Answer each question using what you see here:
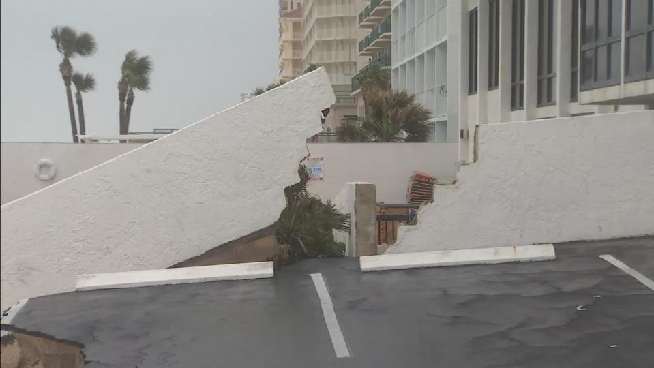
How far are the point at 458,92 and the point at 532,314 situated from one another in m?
19.7

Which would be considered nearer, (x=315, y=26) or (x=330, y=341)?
(x=330, y=341)

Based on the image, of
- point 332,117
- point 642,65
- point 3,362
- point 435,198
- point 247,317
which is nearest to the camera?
point 3,362

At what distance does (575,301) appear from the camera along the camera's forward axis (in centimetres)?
695

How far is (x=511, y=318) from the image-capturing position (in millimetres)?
6465

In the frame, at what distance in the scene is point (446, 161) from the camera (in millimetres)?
23516

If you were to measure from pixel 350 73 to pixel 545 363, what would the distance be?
64115 mm

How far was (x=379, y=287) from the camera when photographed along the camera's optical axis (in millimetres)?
7918

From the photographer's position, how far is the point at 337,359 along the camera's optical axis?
18.2ft

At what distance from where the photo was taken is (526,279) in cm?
805

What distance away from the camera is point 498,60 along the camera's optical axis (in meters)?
20.6

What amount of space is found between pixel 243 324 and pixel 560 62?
11.9 m

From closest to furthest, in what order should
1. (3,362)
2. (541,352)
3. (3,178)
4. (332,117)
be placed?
1. (3,362)
2. (3,178)
3. (541,352)
4. (332,117)

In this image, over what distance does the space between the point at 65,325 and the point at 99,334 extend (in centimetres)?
52

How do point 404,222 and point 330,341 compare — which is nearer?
point 330,341

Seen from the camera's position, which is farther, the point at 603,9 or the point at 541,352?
the point at 603,9

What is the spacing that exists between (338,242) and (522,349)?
19.7ft

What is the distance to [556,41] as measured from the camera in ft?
53.2

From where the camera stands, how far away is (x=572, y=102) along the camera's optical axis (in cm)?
1547

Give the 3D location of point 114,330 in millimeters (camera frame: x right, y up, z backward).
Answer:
(-2208, -1523, -6430)

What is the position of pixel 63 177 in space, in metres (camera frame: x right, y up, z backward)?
(-3.22, 0.08, -7.52)

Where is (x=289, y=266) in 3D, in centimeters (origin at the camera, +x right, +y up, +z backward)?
(-57, -126, -938)

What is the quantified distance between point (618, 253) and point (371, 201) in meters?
3.73
